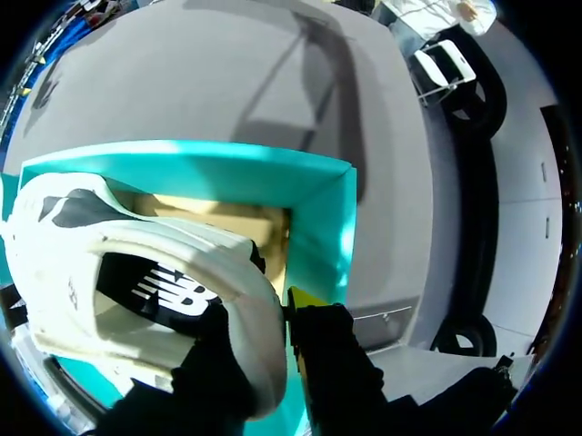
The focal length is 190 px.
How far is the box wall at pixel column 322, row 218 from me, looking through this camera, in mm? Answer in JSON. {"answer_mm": 136}
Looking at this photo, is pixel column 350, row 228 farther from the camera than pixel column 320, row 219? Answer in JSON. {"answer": false}
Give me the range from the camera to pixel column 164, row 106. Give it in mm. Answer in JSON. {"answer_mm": 213}
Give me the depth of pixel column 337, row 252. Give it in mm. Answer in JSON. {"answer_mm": 107}
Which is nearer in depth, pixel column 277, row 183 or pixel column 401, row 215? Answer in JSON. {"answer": "pixel column 277, row 183"}
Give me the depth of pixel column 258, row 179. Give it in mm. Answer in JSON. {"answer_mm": 129}
